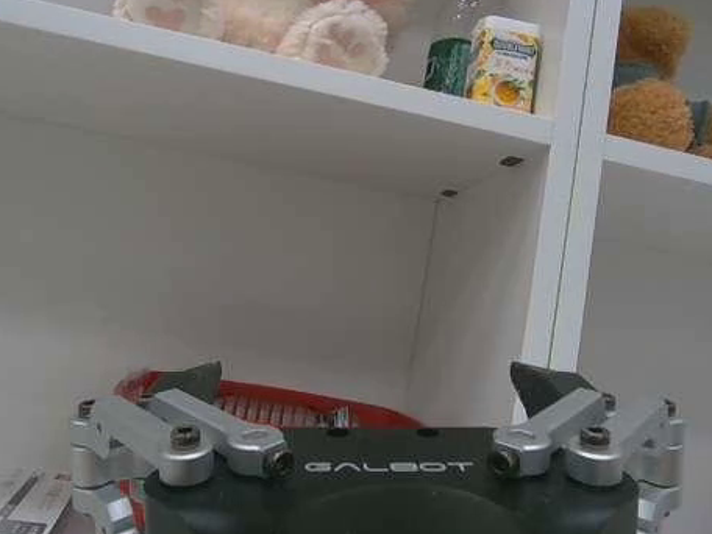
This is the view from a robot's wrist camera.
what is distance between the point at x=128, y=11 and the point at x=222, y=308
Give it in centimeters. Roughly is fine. Approximately 29 centimeters.
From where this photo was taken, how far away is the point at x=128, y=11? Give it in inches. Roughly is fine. Approximately 15 inches.
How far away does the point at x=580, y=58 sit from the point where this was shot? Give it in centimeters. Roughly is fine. Approximately 41 centimeters.
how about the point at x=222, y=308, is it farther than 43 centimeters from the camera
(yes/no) Yes.
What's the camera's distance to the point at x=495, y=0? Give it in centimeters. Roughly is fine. Approximately 51 centimeters.
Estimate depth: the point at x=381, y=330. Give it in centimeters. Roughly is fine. Approximately 61 centimeters.
